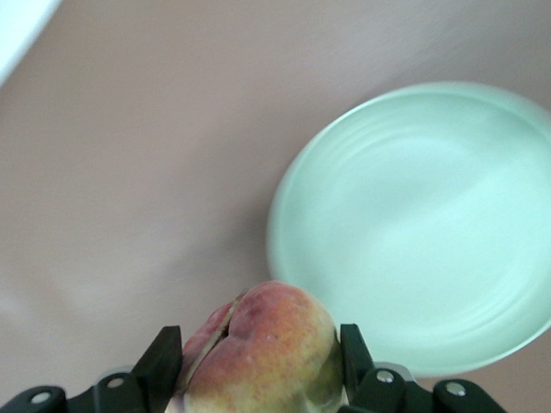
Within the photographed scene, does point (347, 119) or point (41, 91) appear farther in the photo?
point (41, 91)

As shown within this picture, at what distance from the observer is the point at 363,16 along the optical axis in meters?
0.25

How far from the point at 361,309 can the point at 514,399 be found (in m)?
0.16

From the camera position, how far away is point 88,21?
0.944 feet

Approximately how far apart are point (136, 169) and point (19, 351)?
252 mm

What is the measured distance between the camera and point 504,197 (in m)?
0.26

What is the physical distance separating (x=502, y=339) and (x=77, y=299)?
38.5 centimetres

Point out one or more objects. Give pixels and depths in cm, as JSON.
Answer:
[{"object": "peach", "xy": [264, 364], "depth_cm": 12.3}, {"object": "green plate", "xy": [431, 224], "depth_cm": 27.9}]

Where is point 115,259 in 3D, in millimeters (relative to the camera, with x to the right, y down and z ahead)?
(-150, 50, 341)

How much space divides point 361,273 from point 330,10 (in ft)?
0.67

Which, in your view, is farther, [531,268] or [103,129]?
[103,129]

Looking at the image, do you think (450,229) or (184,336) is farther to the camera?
(184,336)

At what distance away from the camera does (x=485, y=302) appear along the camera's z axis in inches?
11.19

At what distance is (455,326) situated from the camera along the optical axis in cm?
29.2

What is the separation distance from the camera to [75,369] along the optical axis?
0.38 meters

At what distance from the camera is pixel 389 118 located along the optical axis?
10.29 inches

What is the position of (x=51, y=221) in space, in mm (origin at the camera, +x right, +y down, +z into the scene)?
(-211, 15, 342)

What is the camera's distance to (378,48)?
0.26m
